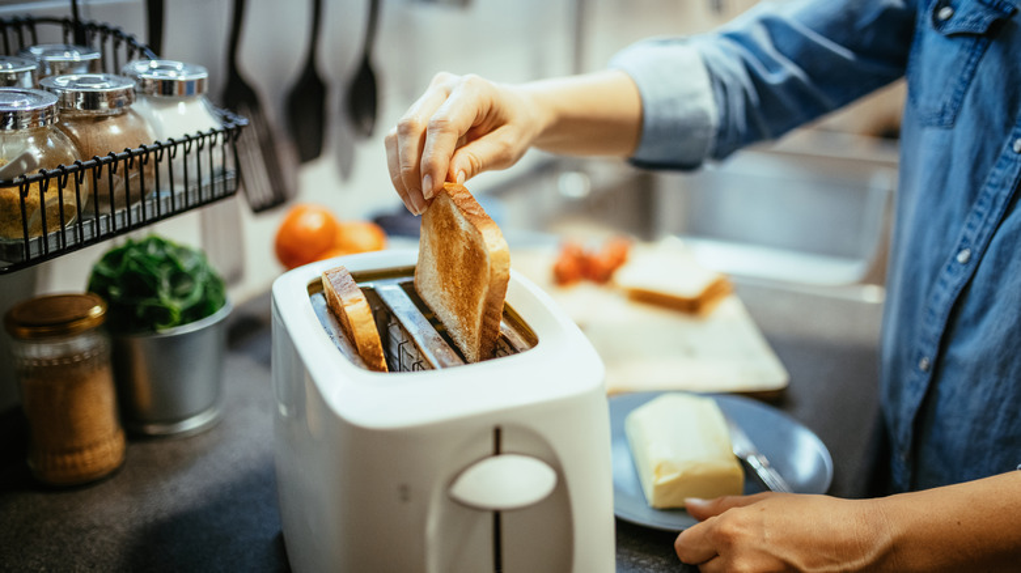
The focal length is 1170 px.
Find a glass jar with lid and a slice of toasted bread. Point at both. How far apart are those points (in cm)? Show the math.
Glass jar with lid: pixel (106, 132), depth ≈ 75.2 cm
Slice of toasted bread: pixel (464, 271), depth ≈ 73.3 cm
Offset across the image ≈ 24.7 cm
Depth offset = 75.2 - 73.3 = 1.9 cm
Total distance = sqrt(offset across the image^2 + depth offset^2) = sqrt(24.7^2 + 1.9^2) = 24.8 cm
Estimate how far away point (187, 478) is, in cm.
87.0
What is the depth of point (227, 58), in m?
1.072
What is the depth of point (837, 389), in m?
1.071
